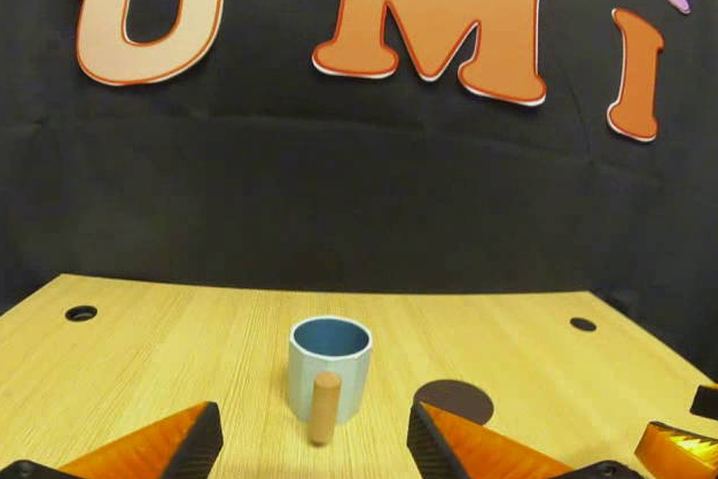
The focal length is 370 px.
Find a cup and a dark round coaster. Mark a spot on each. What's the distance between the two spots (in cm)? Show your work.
Cup: pixel (329, 338), depth ≈ 37.9 cm
Dark round coaster: pixel (451, 395), depth ≈ 38.9 cm
Gap across the image ≈ 17.5 cm
Depth gap = 38.9 - 37.9 = 1.0 cm
Distance = √(gap across the image² + depth gap²) = √(17.5² + 1.0²) = 17.5 cm
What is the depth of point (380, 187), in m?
0.53
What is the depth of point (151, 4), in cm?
39.5
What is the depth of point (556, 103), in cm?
44.9
